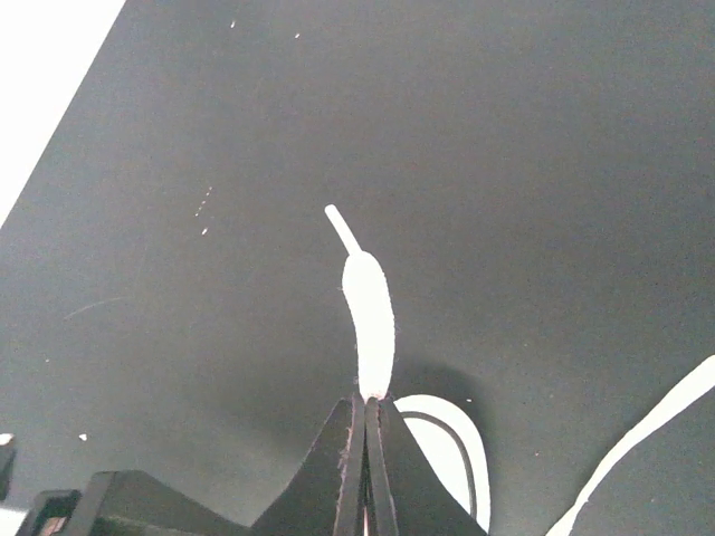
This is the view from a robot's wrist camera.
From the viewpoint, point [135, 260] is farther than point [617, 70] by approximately 4.2 inches.
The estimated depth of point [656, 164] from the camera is 10.7 inches.
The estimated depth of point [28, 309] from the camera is 17.2 inches.
